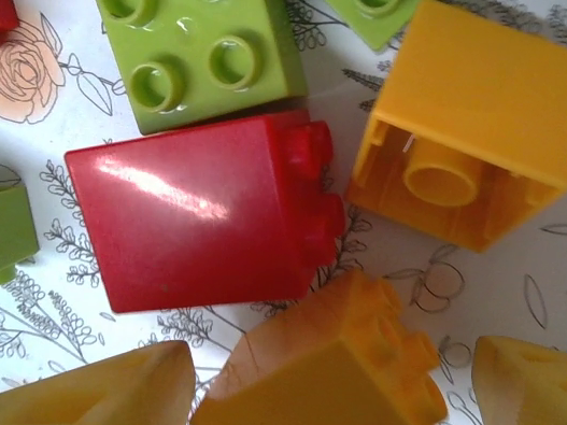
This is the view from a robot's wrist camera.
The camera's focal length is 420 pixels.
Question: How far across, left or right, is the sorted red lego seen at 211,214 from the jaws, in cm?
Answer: Left by 2.1cm

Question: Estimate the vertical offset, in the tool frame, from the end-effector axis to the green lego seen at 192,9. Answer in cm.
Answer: Up by 7.1cm

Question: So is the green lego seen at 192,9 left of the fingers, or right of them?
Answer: Left

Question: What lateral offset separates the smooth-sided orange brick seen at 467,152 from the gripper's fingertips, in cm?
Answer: Right by 2.0cm

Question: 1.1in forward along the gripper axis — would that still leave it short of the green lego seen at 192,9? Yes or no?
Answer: No

